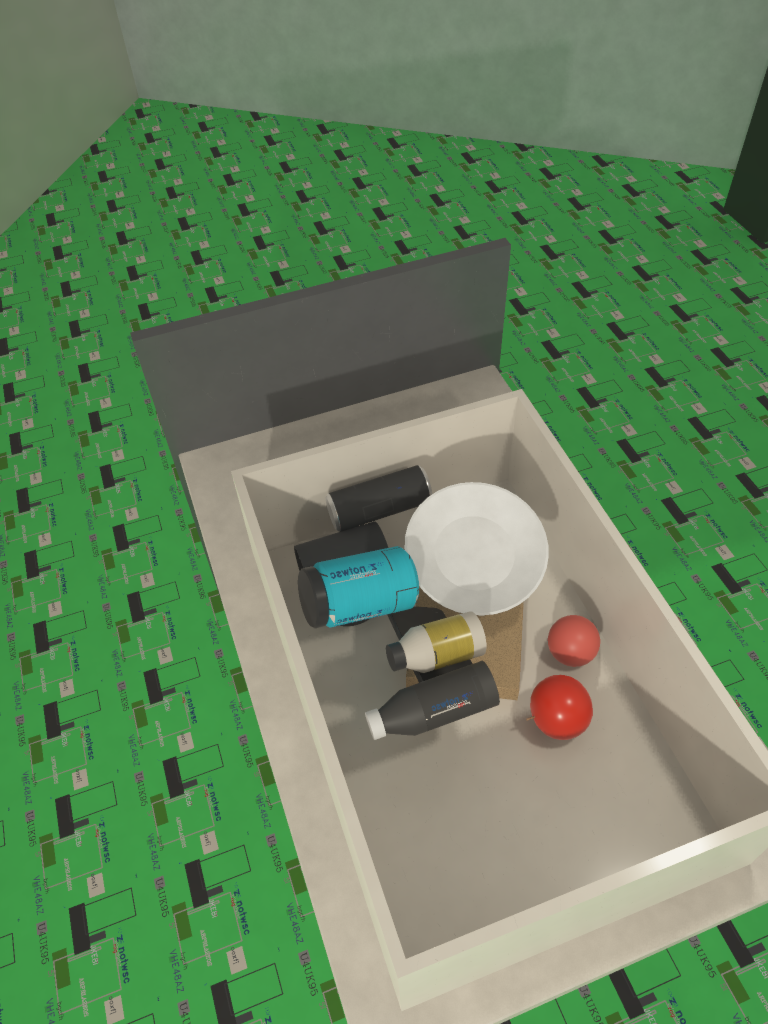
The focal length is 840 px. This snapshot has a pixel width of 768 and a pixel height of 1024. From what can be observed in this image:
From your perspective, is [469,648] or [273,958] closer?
[469,648]

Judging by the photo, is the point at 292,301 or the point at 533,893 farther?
the point at 292,301

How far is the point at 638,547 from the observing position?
88.37 inches

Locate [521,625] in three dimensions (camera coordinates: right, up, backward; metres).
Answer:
(0.173, -0.143, -1.059)

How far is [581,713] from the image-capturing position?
94.7 centimetres

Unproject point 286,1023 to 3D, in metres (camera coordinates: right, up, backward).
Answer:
(-0.184, -0.966, -1.588)

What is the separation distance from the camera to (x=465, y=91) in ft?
11.40

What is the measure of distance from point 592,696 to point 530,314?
2.06m

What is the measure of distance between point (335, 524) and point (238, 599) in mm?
175

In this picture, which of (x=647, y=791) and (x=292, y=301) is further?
(x=292, y=301)

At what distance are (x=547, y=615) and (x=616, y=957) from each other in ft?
1.32

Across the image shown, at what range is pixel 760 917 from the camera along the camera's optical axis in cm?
167.4

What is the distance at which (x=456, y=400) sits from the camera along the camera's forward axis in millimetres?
1360

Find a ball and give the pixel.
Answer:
(574, 640)

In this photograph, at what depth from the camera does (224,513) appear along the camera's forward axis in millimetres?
1230

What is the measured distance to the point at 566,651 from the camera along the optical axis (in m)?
1.01

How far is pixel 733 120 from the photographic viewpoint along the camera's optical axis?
325.0 centimetres

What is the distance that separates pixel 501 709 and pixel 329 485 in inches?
14.30
